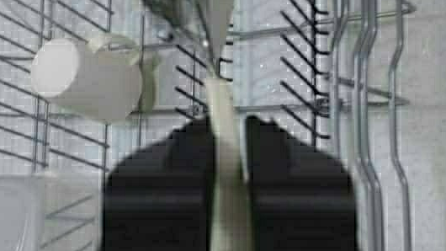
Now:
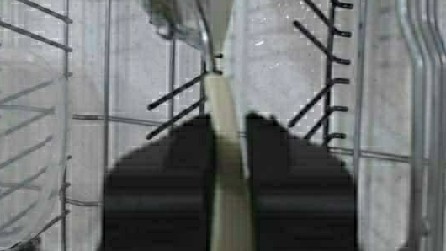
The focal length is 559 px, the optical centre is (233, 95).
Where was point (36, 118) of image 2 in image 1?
[79, 227]
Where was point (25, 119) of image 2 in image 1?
[70, 227]
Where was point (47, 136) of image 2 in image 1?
[88, 242]
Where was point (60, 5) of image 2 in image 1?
[100, 134]
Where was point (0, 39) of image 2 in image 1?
[47, 160]
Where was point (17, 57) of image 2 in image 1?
[64, 177]
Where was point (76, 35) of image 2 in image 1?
[111, 157]
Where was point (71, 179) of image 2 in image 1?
out of view
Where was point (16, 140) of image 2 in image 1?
[62, 246]
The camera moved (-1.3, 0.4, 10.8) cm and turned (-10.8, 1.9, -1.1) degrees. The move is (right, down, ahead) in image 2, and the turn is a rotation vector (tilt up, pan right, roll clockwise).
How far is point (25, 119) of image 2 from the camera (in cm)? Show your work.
Match in image 1: (70, 227)
Lens distortion: small
With the camera's turn undone = (70, 227) rotated by (10.8, -1.9, 1.1) degrees = (53, 117)
Shift in x = 53 - 25 = 28 px
Pixels from centre = 53 - 233 = -180 px
Depth = (focal length * move right - pixels from centre * move ahead) / shift = (559 * (-1.3) - (-180) * 10.8) / 28 = (-726.7 - (-1944)) / 28 = 1217.3 / 28 = 43.5 cm
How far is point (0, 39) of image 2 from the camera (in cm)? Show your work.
Match in image 1: (47, 160)
Lens distortion: small
With the camera's turn undone = (47, 160) rotated by (10.8, -1.9, 1.1) degrees = (27, 51)
Shift in x = 27 - 0 = 27 px
Pixels from centre = 27 - 233 = -206 px
Depth = (focal length * move right - pixels from centre * move ahead) / shift = (559 * (-1.3) - (-206) * 10.8) / 27 = (-726.7 - (-2224.8)) / 27 = 1498.1 / 27 = 55.5 cm
